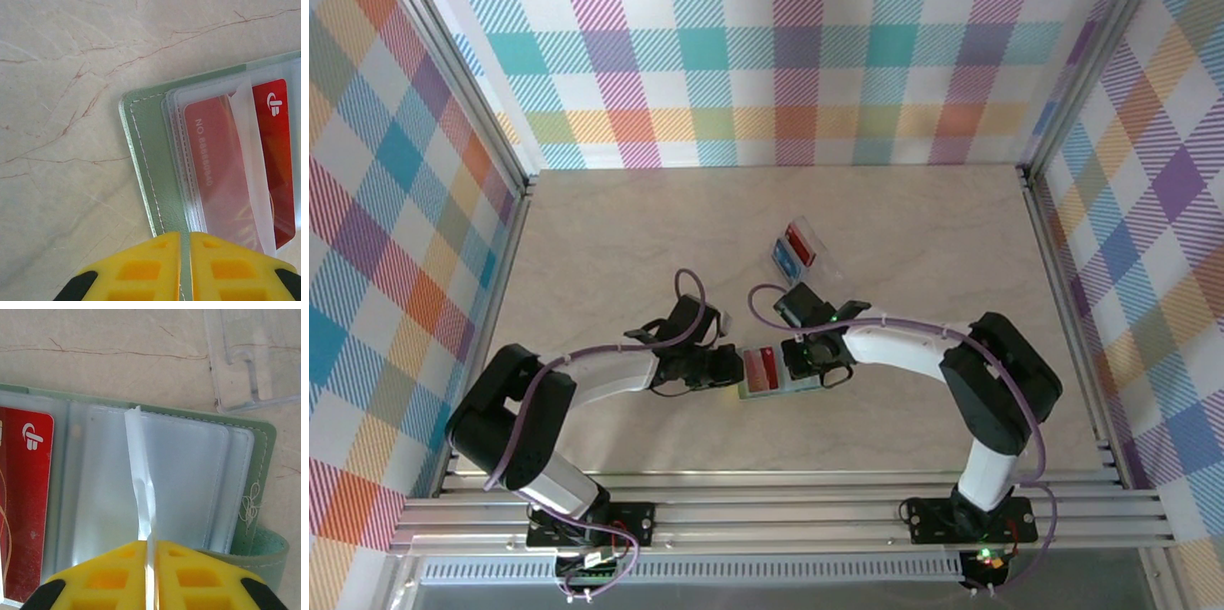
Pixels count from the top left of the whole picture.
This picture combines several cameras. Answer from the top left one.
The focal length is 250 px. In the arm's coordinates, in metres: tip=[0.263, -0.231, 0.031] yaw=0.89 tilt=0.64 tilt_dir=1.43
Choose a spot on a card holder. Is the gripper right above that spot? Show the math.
Card holder: at (146, 163)
Spot straight below the gripper: (166, 229)
Error right in the picture ≈ -0.012 m
Error up in the picture ≈ 0.030 m
Picture right, in the arm's axes = (cos(yaw), sin(yaw)) = (cos(0.89), sin(0.89)) = (0.629, 0.777)
Picture up, in the arm's axes = (-sin(yaw), cos(yaw)) = (-0.777, 0.629)
Move = error right · picture right + error up · picture up = -0.012 · (0.629, 0.777) + 0.030 · (-0.777, 0.629) = (-0.031, 0.010) m
Target = tip + move = (0.263, -0.231) + (-0.031, 0.010) = (0.232, -0.221) m
Length of the move = √((-0.031)² + 0.010²) = 0.033 m
Lined up (within 0.02 m)? 0.033 ≥ 0.02, so no
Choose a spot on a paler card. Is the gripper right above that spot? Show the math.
Paler card: at (215, 182)
Spot straight below the gripper: (166, 229)
Error right in the picture ≈ 0.015 m
Error up in the picture ≈ 0.021 m
Picture right, in the arm's axes = (cos(yaw), sin(yaw)) = (cos(0.89), sin(0.89)) = (0.629, 0.777)
Picture up, in the arm's axes = (-sin(yaw), cos(yaw)) = (-0.777, 0.629)
Move = error right · picture right + error up · picture up = 0.015 · (0.629, 0.777) + 0.021 · (-0.777, 0.629) = (-0.007, 0.025) m
Target = tip + move = (0.263, -0.231) + (-0.007, 0.025) = (0.256, -0.206) m
Length of the move = √((-0.007)² + 0.025²) = 0.026 m
Lined up (within 0.02 m)? 0.026 ≥ 0.02, so no
